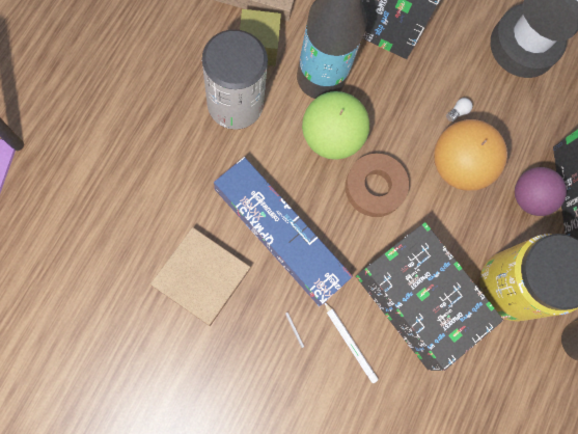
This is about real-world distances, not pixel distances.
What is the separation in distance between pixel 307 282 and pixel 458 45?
36.5 centimetres

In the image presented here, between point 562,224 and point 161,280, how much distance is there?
47.2cm

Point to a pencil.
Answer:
[351, 344]

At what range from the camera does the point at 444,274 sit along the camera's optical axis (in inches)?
26.77

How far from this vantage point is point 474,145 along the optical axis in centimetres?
70.2

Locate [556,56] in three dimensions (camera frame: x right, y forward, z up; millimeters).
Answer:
(326, 780, 195)

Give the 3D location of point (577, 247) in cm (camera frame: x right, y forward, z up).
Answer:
(28.4, 63.4, -3.0)

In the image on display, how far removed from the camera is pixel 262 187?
715mm

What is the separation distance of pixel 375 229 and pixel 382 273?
8.7 centimetres

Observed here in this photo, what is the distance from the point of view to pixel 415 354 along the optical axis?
72.1 cm

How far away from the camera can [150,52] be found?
778 millimetres

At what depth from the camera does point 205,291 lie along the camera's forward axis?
2.288 feet

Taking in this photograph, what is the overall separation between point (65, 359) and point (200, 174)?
245 mm

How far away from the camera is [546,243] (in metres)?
0.633

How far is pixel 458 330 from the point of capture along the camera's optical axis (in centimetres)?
66.8
